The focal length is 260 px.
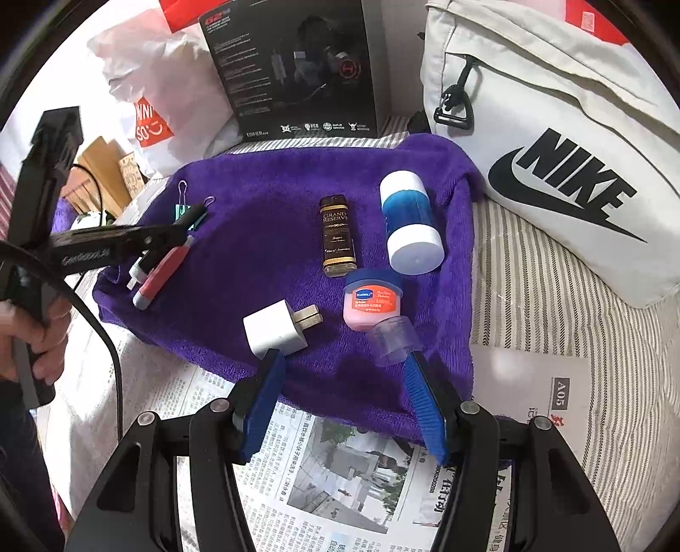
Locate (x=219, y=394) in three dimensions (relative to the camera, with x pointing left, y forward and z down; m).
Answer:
(0.087, 0.154, 0.073)

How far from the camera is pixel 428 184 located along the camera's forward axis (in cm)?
19.8

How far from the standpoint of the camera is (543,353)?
13.1 cm

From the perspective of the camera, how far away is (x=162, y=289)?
0.20 metres

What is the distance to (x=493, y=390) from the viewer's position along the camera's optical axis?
128 millimetres

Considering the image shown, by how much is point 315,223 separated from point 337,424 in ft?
0.51

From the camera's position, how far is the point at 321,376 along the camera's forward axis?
147 millimetres

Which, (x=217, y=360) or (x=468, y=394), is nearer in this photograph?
(x=468, y=394)

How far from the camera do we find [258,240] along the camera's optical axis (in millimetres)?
214

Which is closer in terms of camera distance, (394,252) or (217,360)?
(217,360)

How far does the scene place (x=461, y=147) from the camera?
0.595 ft

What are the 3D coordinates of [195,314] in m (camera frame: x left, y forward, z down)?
(0.121, 0.185, 0.021)

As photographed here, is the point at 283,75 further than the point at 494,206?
Yes

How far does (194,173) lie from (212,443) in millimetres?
323

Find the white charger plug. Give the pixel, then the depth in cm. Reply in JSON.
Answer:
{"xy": [276, 329], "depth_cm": 13.8}

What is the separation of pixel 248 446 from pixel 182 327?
155 mm

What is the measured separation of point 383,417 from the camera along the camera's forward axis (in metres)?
0.10

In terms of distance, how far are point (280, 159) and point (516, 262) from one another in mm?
237

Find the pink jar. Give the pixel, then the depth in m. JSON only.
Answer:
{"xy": [372, 299], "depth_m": 0.147}
